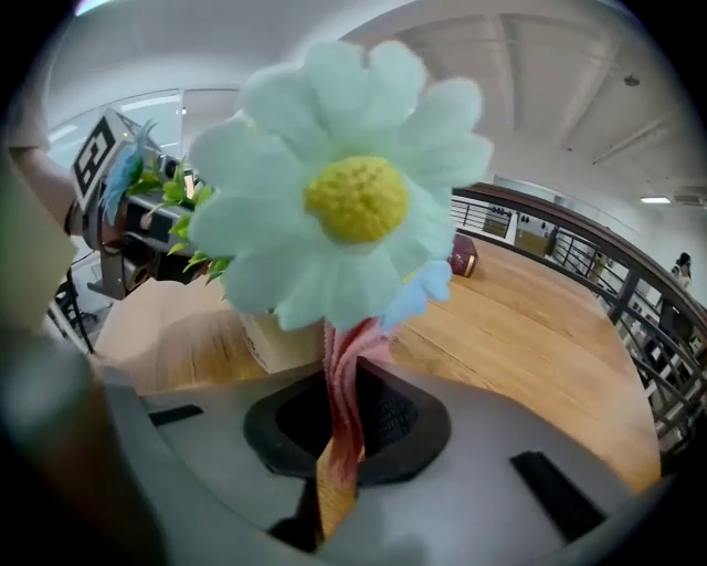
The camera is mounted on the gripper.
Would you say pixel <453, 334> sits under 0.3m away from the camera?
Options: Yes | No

Yes

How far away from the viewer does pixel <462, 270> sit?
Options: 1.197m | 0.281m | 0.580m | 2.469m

0.281m

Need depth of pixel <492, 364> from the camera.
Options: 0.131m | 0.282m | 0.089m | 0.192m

0.131m

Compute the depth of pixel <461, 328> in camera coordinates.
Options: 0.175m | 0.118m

0.175m

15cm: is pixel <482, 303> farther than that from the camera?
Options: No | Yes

Yes

